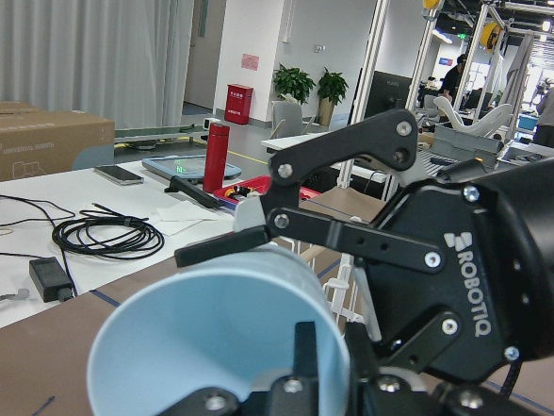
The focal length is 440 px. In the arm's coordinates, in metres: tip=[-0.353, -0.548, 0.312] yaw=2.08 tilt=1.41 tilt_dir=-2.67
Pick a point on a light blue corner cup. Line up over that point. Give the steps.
Light blue corner cup: pixel (212, 325)
Spot straight below the gripper: (337, 348)
Gap right in the picture ≈ -0.051 m
Gap up in the picture ≈ 0.040 m
Picture right, in the arm's axes = (cos(yaw), sin(yaw)) = (cos(2.08), sin(2.08)) = (-0.487, 0.873)
Picture up, in the arm's axes = (-sin(yaw), cos(yaw)) = (-0.873, -0.487)
Move = gap right · picture right + gap up · picture up = -0.051 · (-0.487, 0.873) + 0.040 · (-0.873, -0.487) = (-0.010, -0.064) m
Goal = tip + move = (-0.353, -0.548) + (-0.010, -0.064) = (-0.363, -0.612) m
Distance to move = √((-0.010)² + (-0.064)²) = 0.065 m
Lined up before moving (within 0.02 m)? 0.065 ≥ 0.02, so no
